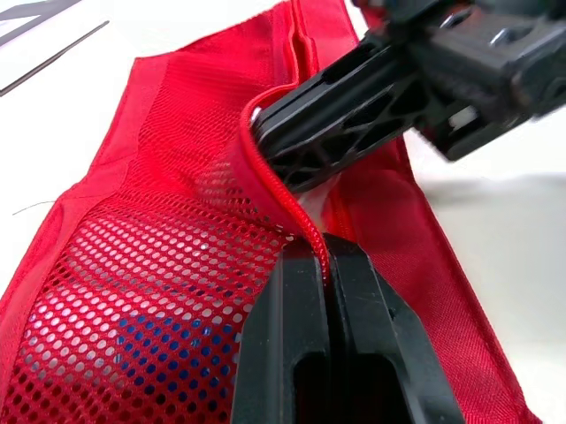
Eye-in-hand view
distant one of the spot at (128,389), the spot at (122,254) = spot at (122,254)
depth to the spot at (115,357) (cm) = 10
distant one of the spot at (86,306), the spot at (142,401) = spot at (86,306)
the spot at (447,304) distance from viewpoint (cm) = 11
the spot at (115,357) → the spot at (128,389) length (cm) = 1
